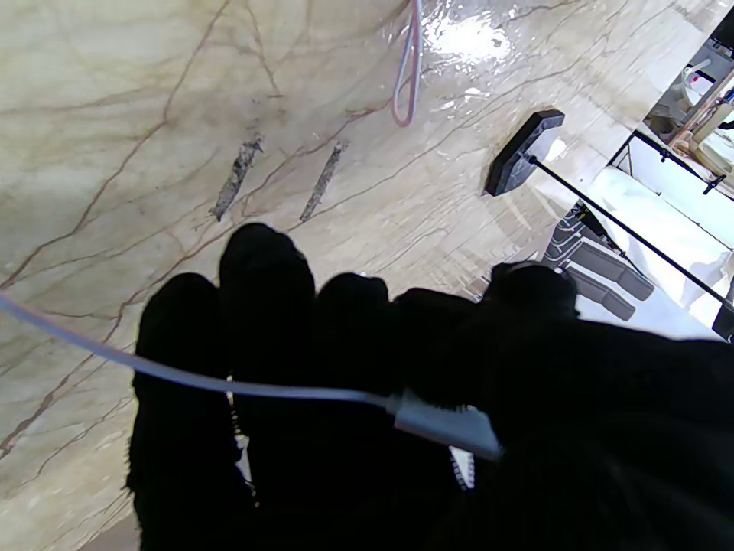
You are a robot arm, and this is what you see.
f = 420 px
How far back from the lens is the point at (69, 105)?
a) 26 centimetres
b) 12 centimetres

b

How far away does the point at (345, 168) sit from the point where this was shot?
a) 90 centimetres
b) 23 centimetres
c) 46 centimetres
d) 12 centimetres

b

Along the viewing direction, how far away is the point at (693, 190)?
a) 380 centimetres
b) 624 centimetres

a

How far away from the viewer does the point at (98, 47) sit?
a) 12 centimetres
b) 41 centimetres
c) 22 centimetres
d) 6 centimetres

a

Not the pixel distance, the real one: how far is the point at (255, 89) from the point at (462, 154)?
a) 10 centimetres
b) 20 centimetres
c) 3 centimetres
d) 5 centimetres

b

Say whether the point at (462, 154) is located less than 66 centimetres from the camera that shot this.
a) Yes
b) No

a

Along the viewing direction, how far away is the point at (90, 116)?
a) 13 centimetres
b) 8 centimetres
c) 32 centimetres
d) 20 centimetres

a

The point at (255, 89) is how far from the camera?
a) 16 centimetres
b) 11 centimetres

a

